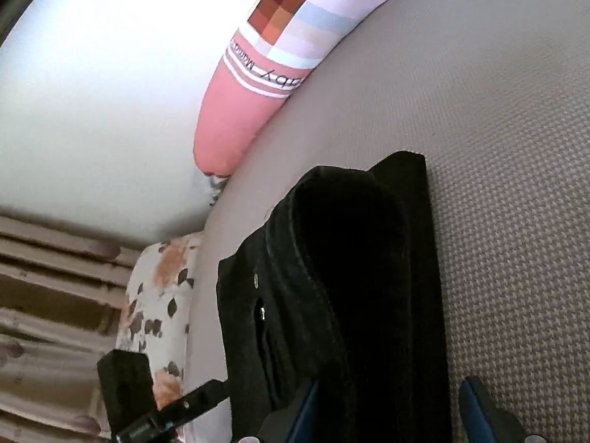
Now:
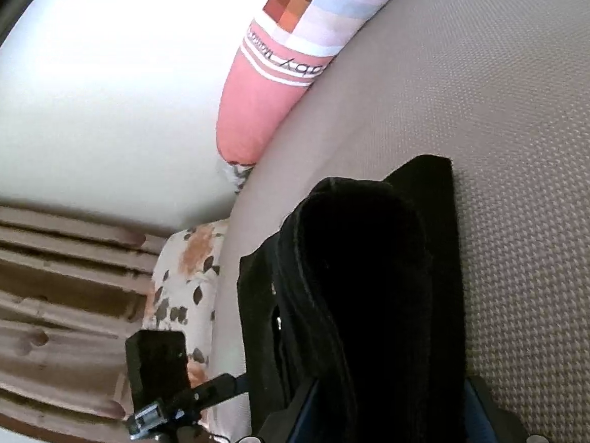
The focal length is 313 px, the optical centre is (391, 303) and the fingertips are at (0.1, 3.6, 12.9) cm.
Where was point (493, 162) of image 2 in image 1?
[468, 159]
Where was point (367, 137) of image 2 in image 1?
[344, 144]
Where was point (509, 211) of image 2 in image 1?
[484, 204]
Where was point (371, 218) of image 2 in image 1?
[354, 207]
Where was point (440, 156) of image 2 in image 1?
[416, 153]
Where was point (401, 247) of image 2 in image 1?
[381, 237]
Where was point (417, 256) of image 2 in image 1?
[400, 247]
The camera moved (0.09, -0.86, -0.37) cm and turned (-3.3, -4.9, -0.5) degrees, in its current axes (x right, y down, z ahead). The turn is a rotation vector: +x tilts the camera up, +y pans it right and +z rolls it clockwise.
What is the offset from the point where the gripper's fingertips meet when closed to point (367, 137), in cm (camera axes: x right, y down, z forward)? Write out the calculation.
Same point in image 1: (344, 144)
Lens distortion: noticeable, but triangulation still works here
With the camera's turn undone = (344, 144) rotated by (3.3, 4.9, 0.5) degrees = (372, 122)
Shift in y = 122 - 137 = -15 px
Pixels from centre = 122 - 303 = -181 px
Depth = (focal length × move down - pixels from centre × move ahead) / shift = (313 × (-0.86) - (-181) × (-0.37)) / (-15) = (-269.18 - 66.97) / (-15) = -336.15 / (-15) = 22.4 cm
Right of the camera ≈ -1.9 cm
Down from the camera ≈ -13.2 cm
Offset = (right, down, depth) - fingertips = (-1.9, -13.2, 22.4) - (0.1, 3.6, 12.9) = (-2.0, -16.8, 9.5) cm
Between the fingers? no
